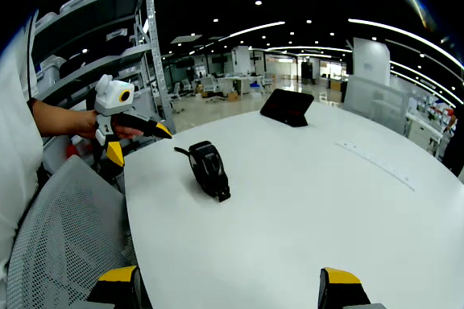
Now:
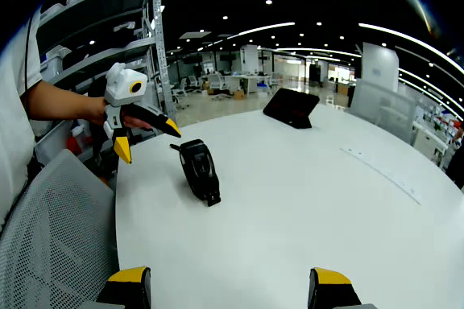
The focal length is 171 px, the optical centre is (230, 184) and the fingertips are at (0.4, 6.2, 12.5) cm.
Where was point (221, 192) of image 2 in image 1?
[230, 188]
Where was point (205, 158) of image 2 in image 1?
[215, 158]
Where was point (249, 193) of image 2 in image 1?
[256, 189]
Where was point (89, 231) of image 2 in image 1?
[101, 234]
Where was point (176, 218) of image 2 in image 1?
[187, 216]
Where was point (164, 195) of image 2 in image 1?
[175, 194]
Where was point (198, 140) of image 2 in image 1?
[206, 141]
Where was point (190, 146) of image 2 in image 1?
[199, 148]
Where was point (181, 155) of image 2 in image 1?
[191, 156]
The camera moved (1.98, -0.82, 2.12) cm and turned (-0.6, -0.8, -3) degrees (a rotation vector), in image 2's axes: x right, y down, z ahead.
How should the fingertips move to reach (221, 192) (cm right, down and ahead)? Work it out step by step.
Same point in image 1: (230, 188)
Lens distortion: small
Corrected for the turn = (230, 188) rotated by (0.6, 0.8, 3) degrees = (232, 186)
Disparity in x = 232 − 221 = 11 px
Pixels from centre = 232 − 230 = 2 px
Depth = (focal length × move right − pixels from centre × move ahead) / disparity = (171 × 1.98 − 2 × 2.12) / 11 = (338.58 − 4.24) / 11 = 334.34 / 11 = 30.4 cm
Right of the camera = (x − centre x) × depth / focal length = (221 − 230) × 30.4 / 171 = -1.6 cm
Down from the camera = (y − centre y) × depth / focal length = (192 − 184) × 30.4 / 171 = 1.4 cm
Offset = (right, down, depth) − fingertips = (-1.6, 1.4, 30.4) − (0.4, 6.2, 12.5) = (-2.0, -4.8, 17.9) cm
Would closing now pinch that exact spot? no
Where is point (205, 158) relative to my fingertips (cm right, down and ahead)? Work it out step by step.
Same point in image 1: (215, 158)
Lens distortion: small
Corrected for the turn = (215, 158) rotated by (0.6, 0.8, 3) degrees = (219, 156)
Disparity in x = 219 − 205 = 14 px
Pixels from centre = 219 − 230 = -11 px
Depth = (focal length × move right − pixels from centre × move ahead) / disparity = (171 × 1.98 − (-11) × 2.12) / 14 = (338.58 − (-23.32)) / 14 = 361.9 / 14 = 25.8 cm
Right of the camera = (x − centre x) × depth / focal length = (205 − 230) × 25.8 / 171 = -3.8 cm
Down from the camera = (y − centre y) × depth / focal length = (158 − 184) × 25.8 / 171 = -3.9 cm
Offset = (right, down, depth) − fingertips = (-3.8, -3.9, 25.8) − (0.4, 6.2, 12.5) = (-4.2, -10.1, 13.3) cm
Would closing now pinch that exact spot? no
